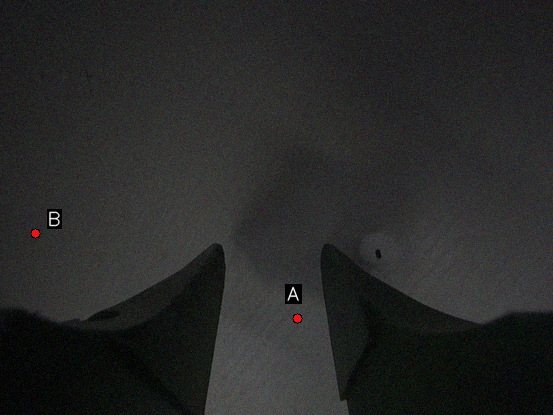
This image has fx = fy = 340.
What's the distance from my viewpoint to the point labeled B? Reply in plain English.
19.5 centimeters from the camera.
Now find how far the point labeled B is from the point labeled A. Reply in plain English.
Best guess: 15.8 centimeters.
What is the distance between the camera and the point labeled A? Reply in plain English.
The depth is 16.3 centimeters.
